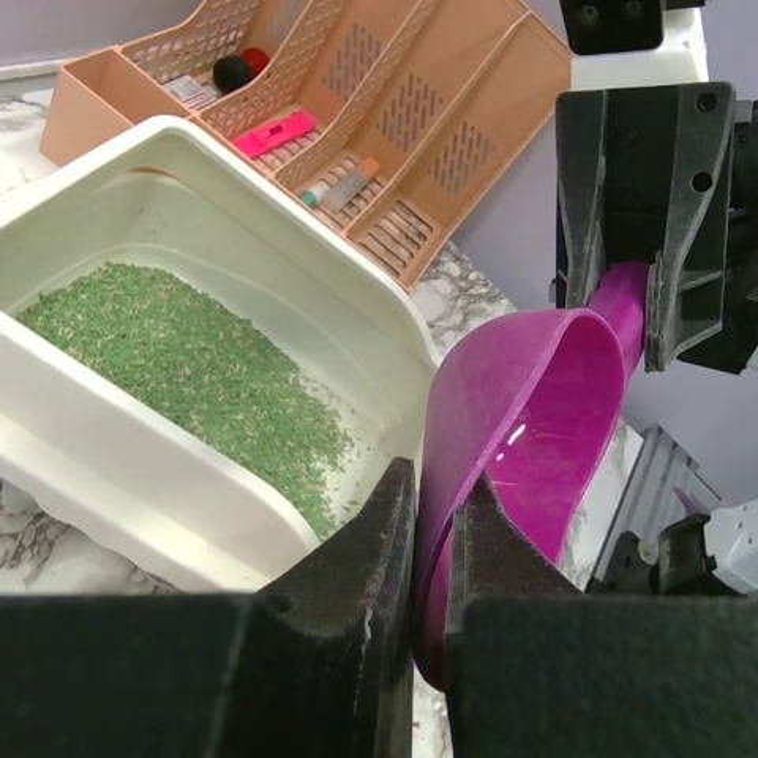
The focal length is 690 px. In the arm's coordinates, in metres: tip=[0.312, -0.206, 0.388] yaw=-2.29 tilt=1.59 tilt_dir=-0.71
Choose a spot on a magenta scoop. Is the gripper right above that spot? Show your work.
Magenta scoop: pixel (529, 382)
Where the gripper would land: (440, 473)
Offset right in the picture ≈ 0.004 m
Offset up in the picture ≈ 0.009 m
Picture right, in the arm's axes = (cos(yaw), sin(yaw)) = (cos(-2.29), sin(-2.29)) = (-0.659, -0.752)
Picture up, in the arm's axes = (-sin(yaw), cos(yaw)) = (0.752, -0.659)
Move = offset right * picture right + offset up * picture up = 0.004 * (-0.659, -0.752) + 0.009 * (0.752, -0.659) = (0.004, -0.009) m
New position = tip + move = (0.312, -0.206) + (0.004, -0.009) = (0.316, -0.215) m
Distance to move = sqrt(0.004^2 + (-0.009)^2) = 0.010 m
Lined up (within 0.02 m)? 0.010 < 0.02, so yes
